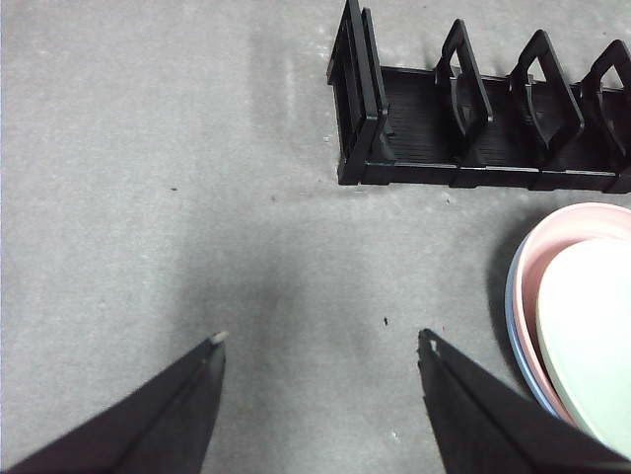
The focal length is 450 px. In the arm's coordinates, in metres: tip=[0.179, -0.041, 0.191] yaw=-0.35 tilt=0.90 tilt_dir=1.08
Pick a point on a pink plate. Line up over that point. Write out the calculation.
Pink plate: at (586, 221)
Where the gripper would land: (274, 432)
Error right in the picture ~ 0.241 m
Error up in the picture ~ 0.158 m
Picture right, in the arm's axes = (cos(yaw), sin(yaw)) = (cos(-0.35), sin(-0.35)) = (0.939, -0.343)
Picture up, in the arm's axes = (-sin(yaw), cos(yaw)) = (0.343, 0.939)
Move = error right * picture right + error up * picture up = 0.241 * (0.939, -0.343) + 0.158 * (0.343, 0.939) = (0.280, 0.066) m
Target = tip + move = (0.179, -0.041) + (0.280, 0.066) = (0.459, 0.025) m
Distance to move = sqrt(0.280**2 + 0.066**2) = 0.288 m
Already lined up (within 0.02 m)? 0.288 >= 0.02, so no
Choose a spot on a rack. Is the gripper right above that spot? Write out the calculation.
Rack: at (456, 127)
Where the gripper would land: (274, 432)
Error right in the picture ~ 0.138 m
Error up in the picture ~ 0.235 m
Picture right, in the arm's axes = (cos(yaw), sin(yaw)) = (cos(-0.35), sin(-0.35)) = (0.939, -0.343)
Picture up, in the arm's axes = (-sin(yaw), cos(yaw)) = (0.343, 0.939)
Move = error right * picture right + error up * picture up = 0.138 * (0.939, -0.343) + 0.235 * (0.343, 0.939) = (0.210, 0.173) m
Target = tip + move = (0.179, -0.041) + (0.210, 0.173) = (0.389, 0.132) m
Distance to move = sqrt(0.210**2 + 0.173**2) = 0.272 m
Lined up (within 0.02 m)? 0.272 >= 0.02, so no
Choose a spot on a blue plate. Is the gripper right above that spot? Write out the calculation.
Blue plate: at (511, 326)
Where the gripper would land: (274, 432)
Error right in the picture ~ 0.159 m
Error up in the picture ~ 0.069 m
Picture right, in the arm's axes = (cos(yaw), sin(yaw)) = (cos(-0.35), sin(-0.35)) = (0.939, -0.343)
Picture up, in the arm's axes = (-sin(yaw), cos(yaw)) = (0.343, 0.939)
Move = error right * picture right + error up * picture up = 0.159 * (0.939, -0.343) + 0.069 * (0.343, 0.939) = (0.173, 0.010) m
Target = tip + move = (0.179, -0.041) + (0.173, 0.010) = (0.352, -0.031) m
Distance to move = sqrt(0.173**2 + 0.010**2) = 0.173 m
Lined up (within 0.02 m)? 0.173 >= 0.02, so no
